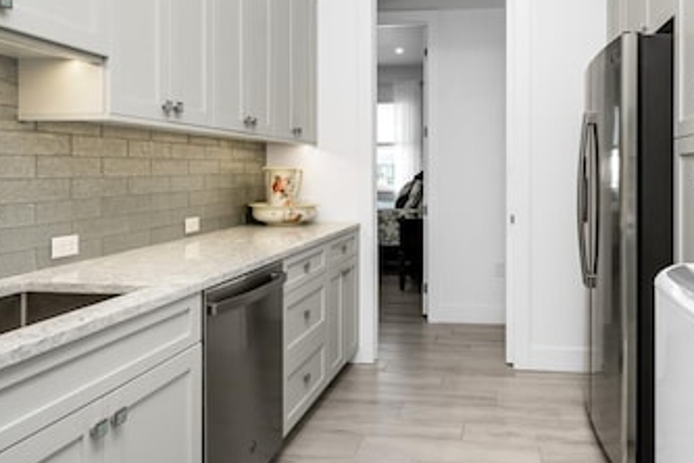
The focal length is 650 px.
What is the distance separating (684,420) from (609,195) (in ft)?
4.13

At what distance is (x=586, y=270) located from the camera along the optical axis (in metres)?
2.95

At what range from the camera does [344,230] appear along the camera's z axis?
373cm

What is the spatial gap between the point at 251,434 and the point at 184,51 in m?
1.45

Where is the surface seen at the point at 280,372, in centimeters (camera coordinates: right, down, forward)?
(-26, 56, 271)

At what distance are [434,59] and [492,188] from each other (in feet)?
3.81

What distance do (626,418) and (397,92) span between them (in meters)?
7.90

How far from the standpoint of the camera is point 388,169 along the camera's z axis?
10.2 metres

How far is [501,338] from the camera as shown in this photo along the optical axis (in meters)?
4.76

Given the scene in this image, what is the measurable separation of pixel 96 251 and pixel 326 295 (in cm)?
128

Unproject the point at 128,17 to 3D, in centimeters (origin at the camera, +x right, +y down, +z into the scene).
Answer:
(-71, -71, 213)

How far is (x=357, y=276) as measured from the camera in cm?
412

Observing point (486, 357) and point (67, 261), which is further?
point (486, 357)

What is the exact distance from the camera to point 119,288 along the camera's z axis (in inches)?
74.1

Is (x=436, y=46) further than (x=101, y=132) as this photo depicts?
Yes

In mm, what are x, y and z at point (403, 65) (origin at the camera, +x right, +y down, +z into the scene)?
(852, -2484, 9460)

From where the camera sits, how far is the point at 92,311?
158 centimetres

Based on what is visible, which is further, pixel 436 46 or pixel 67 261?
pixel 436 46

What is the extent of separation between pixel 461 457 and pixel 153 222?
1.67m

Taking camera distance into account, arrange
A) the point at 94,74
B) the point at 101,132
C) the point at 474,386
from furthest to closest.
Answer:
the point at 474,386 > the point at 101,132 > the point at 94,74

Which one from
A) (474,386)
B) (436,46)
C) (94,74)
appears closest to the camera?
(94,74)

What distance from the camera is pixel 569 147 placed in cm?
387

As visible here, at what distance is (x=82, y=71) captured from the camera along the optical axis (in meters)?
2.04
